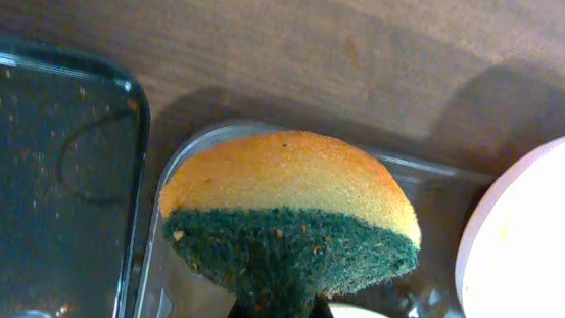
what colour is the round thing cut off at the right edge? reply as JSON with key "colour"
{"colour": "white"}
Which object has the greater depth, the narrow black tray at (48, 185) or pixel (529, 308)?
pixel (529, 308)
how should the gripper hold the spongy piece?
Pinch it gently but firmly around the middle, since it looks soft and will likely squash under the jaws.
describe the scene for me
A two-tone sponge-like piece is right in front of the camera, above a shallow tray on a brown wood-look surface. Another dark tray is on the left, and a bright round object is partly in view on the right. The lighting casts shadows across the surface.
